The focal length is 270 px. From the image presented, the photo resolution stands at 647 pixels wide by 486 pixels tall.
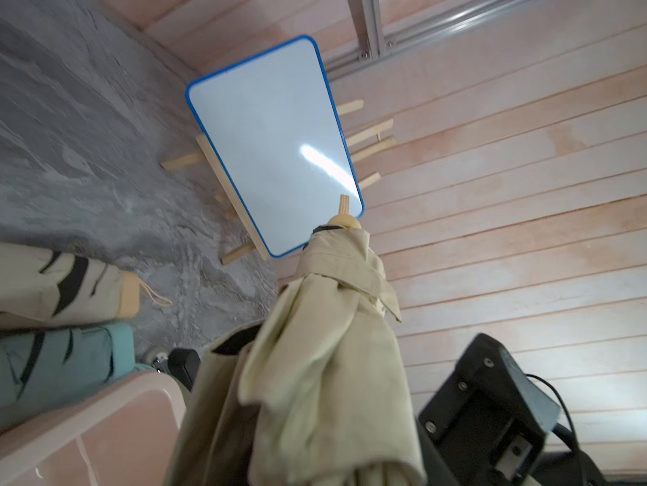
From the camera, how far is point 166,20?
1.552ft

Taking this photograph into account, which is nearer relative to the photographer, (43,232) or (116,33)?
(43,232)

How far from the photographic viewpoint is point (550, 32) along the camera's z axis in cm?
55.5

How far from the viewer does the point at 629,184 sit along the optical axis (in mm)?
540

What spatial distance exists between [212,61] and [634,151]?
2.926ft

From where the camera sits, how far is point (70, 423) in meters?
0.166

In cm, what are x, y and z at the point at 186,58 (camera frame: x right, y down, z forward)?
(-26.5, -33.7, 55.6)

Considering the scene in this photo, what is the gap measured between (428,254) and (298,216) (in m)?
0.344

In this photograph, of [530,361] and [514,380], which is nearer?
[514,380]

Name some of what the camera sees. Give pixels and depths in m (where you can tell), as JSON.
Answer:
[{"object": "pale pink storage box", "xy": [83, 420], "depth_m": 0.171}, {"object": "umbrella", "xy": [326, 357]}]

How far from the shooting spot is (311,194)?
501 millimetres

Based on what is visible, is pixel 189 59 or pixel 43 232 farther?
pixel 189 59

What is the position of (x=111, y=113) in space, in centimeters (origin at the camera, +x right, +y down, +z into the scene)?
(-28.2, -16.2, 38.3)

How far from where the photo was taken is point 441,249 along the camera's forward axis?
0.646m

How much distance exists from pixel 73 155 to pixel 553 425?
1.628 feet

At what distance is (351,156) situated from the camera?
50.1 centimetres

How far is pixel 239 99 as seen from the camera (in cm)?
41.4

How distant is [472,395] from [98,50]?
56.8cm
